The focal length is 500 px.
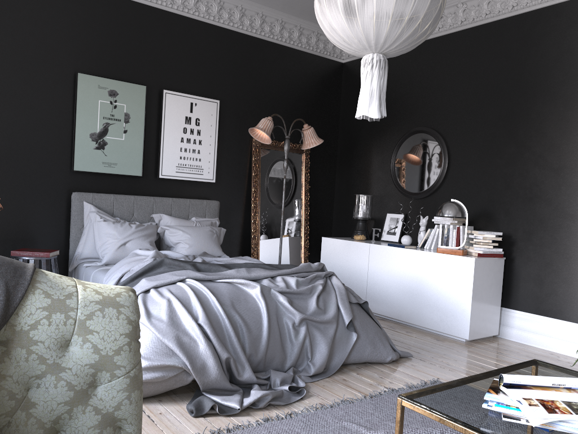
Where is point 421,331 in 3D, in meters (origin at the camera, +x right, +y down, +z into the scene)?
(1.47, 1.15, 5.54)

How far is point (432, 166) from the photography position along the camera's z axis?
6.28m

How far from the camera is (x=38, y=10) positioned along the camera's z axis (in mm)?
5172

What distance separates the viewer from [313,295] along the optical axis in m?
4.12

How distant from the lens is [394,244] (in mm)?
5956

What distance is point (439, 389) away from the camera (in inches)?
83.7

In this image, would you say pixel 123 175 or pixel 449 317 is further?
pixel 123 175

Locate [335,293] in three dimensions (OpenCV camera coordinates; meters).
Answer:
(0.39, 0.56, 4.22)

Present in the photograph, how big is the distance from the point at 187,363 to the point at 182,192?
3423mm

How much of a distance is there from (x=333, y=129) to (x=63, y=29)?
3.92m

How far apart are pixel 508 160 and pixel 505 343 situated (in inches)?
77.6

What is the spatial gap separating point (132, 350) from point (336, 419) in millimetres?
1695

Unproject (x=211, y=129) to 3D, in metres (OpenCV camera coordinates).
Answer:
(-0.99, -1.24, 6.39)

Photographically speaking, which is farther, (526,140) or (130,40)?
(130,40)

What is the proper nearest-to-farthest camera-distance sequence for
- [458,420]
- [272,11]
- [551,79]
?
[458,420], [551,79], [272,11]

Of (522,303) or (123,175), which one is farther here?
(123,175)

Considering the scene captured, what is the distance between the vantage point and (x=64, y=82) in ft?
17.6

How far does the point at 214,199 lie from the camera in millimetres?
6548

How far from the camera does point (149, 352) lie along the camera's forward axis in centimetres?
320

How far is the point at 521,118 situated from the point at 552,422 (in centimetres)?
440

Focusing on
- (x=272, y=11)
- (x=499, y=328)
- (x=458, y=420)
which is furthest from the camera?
(x=272, y=11)

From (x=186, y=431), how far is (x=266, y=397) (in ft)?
1.90

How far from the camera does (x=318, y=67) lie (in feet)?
24.3
